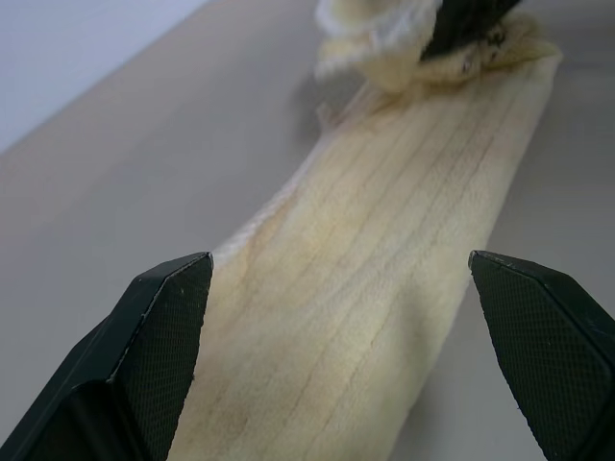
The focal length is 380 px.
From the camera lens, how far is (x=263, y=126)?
27.2cm

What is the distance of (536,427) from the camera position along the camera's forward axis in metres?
0.07

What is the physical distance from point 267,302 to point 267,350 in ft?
0.08

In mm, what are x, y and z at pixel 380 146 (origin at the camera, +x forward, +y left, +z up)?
(210, -40, 47)

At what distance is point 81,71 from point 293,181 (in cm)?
38.1

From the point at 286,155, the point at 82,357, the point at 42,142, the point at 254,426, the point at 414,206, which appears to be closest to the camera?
the point at 82,357

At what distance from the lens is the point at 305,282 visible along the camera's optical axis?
0.535ft

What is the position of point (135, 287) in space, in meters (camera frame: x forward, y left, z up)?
(0.074, 0.034, -0.011)

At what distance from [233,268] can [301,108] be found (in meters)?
0.14

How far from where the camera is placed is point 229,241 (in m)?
0.20

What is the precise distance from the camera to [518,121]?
0.19 metres

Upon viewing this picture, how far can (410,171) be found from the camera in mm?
191

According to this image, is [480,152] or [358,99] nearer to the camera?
[480,152]

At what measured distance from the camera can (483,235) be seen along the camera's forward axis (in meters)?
0.15

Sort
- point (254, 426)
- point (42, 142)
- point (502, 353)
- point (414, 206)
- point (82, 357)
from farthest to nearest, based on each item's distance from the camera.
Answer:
1. point (42, 142)
2. point (414, 206)
3. point (254, 426)
4. point (502, 353)
5. point (82, 357)

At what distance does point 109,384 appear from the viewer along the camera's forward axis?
5.6 centimetres

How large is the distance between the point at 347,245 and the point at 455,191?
56mm

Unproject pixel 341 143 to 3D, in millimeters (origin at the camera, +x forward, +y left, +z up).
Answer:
(221, -20, 52)

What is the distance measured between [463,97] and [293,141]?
105 mm

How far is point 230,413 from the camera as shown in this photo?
0.13m

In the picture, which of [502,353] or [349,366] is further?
[349,366]

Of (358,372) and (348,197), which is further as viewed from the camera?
(348,197)

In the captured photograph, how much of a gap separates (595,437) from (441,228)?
10.9 cm
